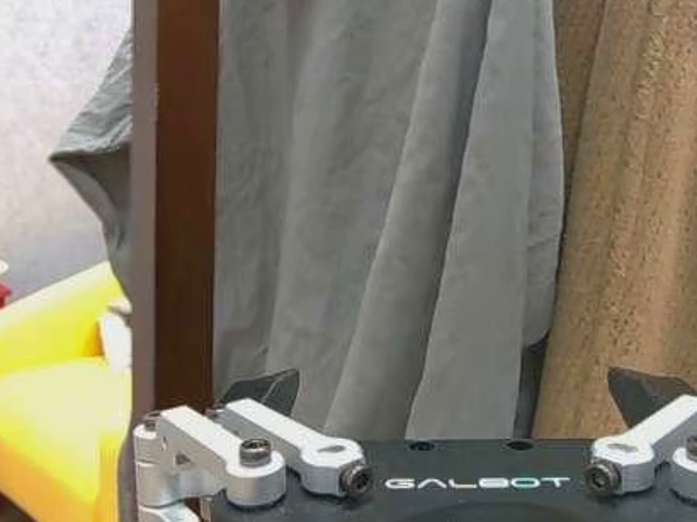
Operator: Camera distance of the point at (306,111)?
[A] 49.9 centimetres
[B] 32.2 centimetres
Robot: B
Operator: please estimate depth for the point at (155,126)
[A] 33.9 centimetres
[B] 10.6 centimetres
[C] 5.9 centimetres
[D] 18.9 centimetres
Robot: A
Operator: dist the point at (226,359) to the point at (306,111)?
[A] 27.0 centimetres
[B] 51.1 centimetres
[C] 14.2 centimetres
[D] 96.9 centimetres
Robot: C
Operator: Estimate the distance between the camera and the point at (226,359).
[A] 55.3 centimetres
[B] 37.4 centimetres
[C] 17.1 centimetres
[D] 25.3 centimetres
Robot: B
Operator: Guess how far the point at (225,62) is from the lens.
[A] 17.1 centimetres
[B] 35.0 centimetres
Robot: B
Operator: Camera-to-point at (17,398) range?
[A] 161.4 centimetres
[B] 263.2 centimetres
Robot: A
